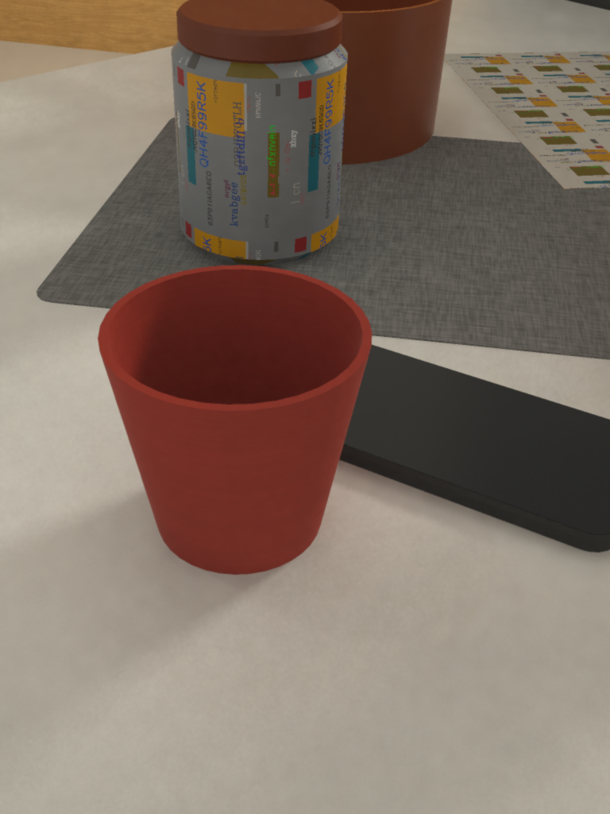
I want to know how far the jar seen at (259, 126) is from the camera.
1. 43.8 cm 2. 28.3 cm
Answer: 1. 43.8 cm
closer one? the surface at (105, 385) / the cup seen at (240, 455)
1. the cup seen at (240, 455) 2. the surface at (105, 385)
Answer: 1. the cup seen at (240, 455)
If I'm looking through this camera, how far away is the surface at (221, 349)?
1. 58.6 cm 2. 33.3 cm
Answer: 2. 33.3 cm
How far from the camera would you say the surface at (377, 339) is?
1. 43.3 cm 2. 19.8 cm 3. 95.0 cm
Answer: 1. 43.3 cm
Report the depth value at the surface at (458, 11).
1. 94.7 cm 2. 201.7 cm 3. 44.4 cm
Answer: 1. 94.7 cm
The surface at (542, 91) or the surface at (81, 354): which one is farther away from the camera?
1. the surface at (81, 354) 2. the surface at (542, 91)
Answer: 2. the surface at (542, 91)
Work out how far the surface at (538, 681) is from the camera's viewpoint.
1. 28.0 cm 2. 15.2 cm
Answer: 1. 28.0 cm
Based on this photo, what's the distance between the cup seen at (240, 455) and the jar seen at (259, 126)?
1. 10.4 cm 2. 22.6 cm
Answer: 2. 22.6 cm
